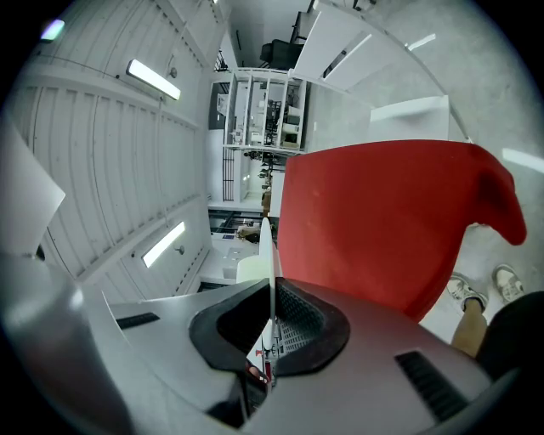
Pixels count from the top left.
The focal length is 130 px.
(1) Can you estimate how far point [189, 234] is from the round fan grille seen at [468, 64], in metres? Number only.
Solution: Round fan grille not visible.
(2) Not the pixel distance, the real one: how far is the red table seen at [382, 222] from point [155, 217], in metres? Number only.
Solution: 2.91
(3) So which is further, point [214, 164] or point [184, 148]?
Solution: point [214, 164]
